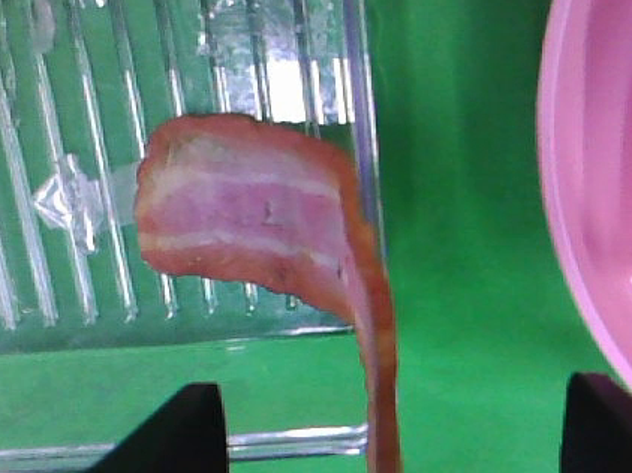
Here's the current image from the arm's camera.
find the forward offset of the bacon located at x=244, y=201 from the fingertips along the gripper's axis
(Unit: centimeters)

7.6 cm.

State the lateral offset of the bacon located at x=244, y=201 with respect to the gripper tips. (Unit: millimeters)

35 mm to the left.

